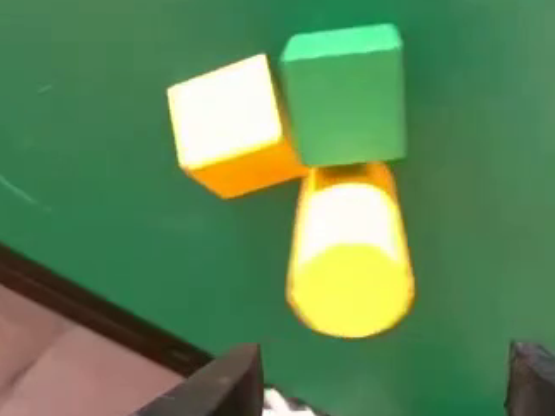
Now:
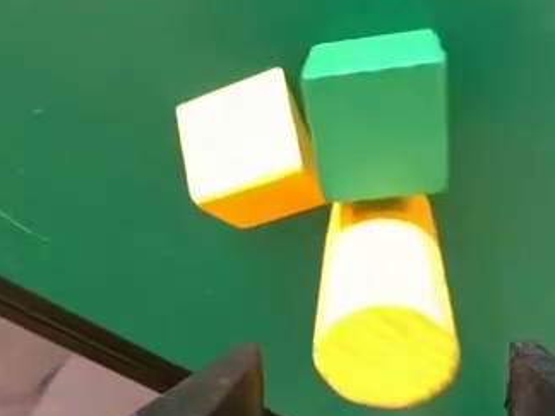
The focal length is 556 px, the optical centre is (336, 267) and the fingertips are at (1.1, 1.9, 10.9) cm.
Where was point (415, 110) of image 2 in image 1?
[377, 88]
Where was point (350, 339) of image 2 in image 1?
[321, 274]
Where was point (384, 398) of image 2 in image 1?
[350, 329]
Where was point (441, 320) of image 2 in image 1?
[399, 256]
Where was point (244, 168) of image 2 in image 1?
[230, 139]
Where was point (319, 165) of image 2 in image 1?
[297, 134]
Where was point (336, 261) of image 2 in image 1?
[310, 216]
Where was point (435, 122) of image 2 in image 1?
[394, 98]
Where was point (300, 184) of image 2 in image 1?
[279, 153]
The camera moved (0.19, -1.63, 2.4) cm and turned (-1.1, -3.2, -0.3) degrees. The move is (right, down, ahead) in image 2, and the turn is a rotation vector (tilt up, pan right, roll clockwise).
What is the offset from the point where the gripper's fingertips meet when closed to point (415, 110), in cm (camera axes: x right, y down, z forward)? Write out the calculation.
In image 1: (377, 88)
Lens distortion: small
Corrected for the turn = (377, 88) rotated by (1.1, 3.2, 0.3) degrees = (410, 75)
Disparity in y = 75 - 110 = -35 px
Pixels from centre = 75 - 267 = -192 px
Depth = (focal length * move down - pixels from centre * move ahead) / disparity = (556 * (-1.63) - (-192) * 2.4) / (-35) = (-906.28 - (-460.8)) / (-35) = -445.48 / (-35) = 12.7 cm
Right of the camera = (x - centre x) * depth / focal length = (415 - 336) * 12.7 / 556 = 1.8 cm
Down from the camera = (y - centre y) * depth / focal length = (110 - 267) * 12.7 / 556 = -3.6 cm
Offset = (right, down, depth) - fingertips = (1.8, -3.6, 12.7) - (1.1, 1.9, 10.9) = (0.7, -5.5, 1.8) cm
Is that point where the fingertips would close? no
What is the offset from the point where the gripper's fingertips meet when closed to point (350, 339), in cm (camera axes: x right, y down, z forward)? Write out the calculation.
In image 1: (321, 274)
Lens distortion: small
Corrected for the turn = (321, 274) rotated by (1.1, 3.2, 0.3) degrees = (352, 263)
Disparity in y = 263 - 339 = -76 px
Pixels from centre = 263 - 267 = -4 px
Depth = (focal length * move down - pixels from centre * move ahead) / disparity = (556 * (-1.63) - (-4) * 2.4) / (-76) = (-906.28 - (-9.6)) / (-76) = -896.68 / (-76) = 11.8 cm
Right of the camera = (x - centre x) * depth / focal length = (350 - 336) * 11.8 / 556 = 0.3 cm
Down from the camera = (y - centre y) * depth / focal length = (339 - 267) * 11.8 / 556 = 1.5 cm
Offset = (right, down, depth) - fingertips = (0.3, 1.5, 11.8) - (1.1, 1.9, 10.9) = (-0.8, -0.4, 0.9) cm
Is that point where the fingertips would close? maybe
